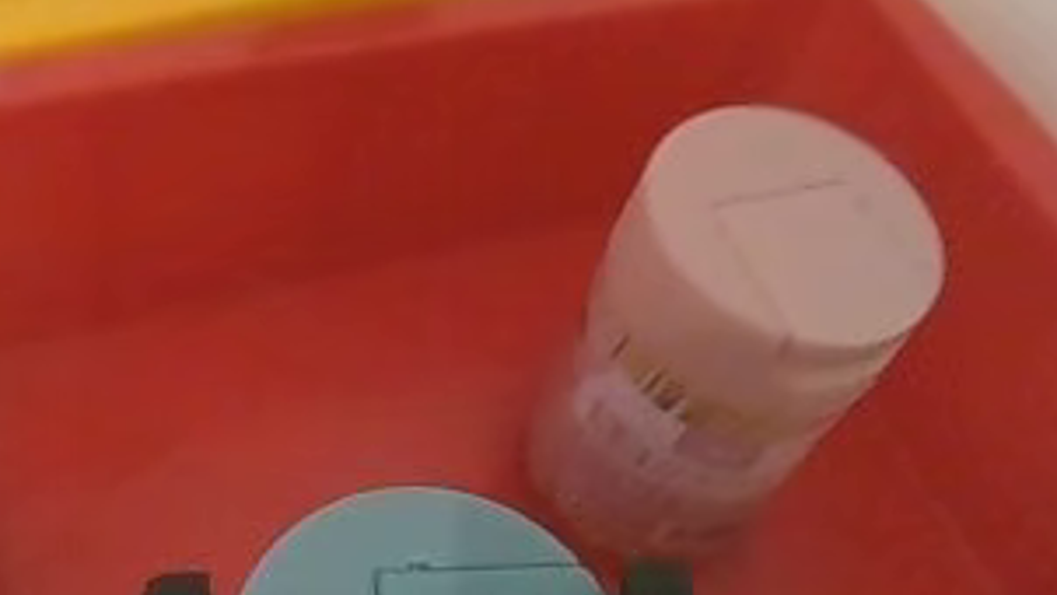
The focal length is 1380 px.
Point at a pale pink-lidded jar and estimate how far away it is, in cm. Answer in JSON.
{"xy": [771, 271], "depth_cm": 20.9}
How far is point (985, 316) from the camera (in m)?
0.265
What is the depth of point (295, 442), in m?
0.269
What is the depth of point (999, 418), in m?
0.265
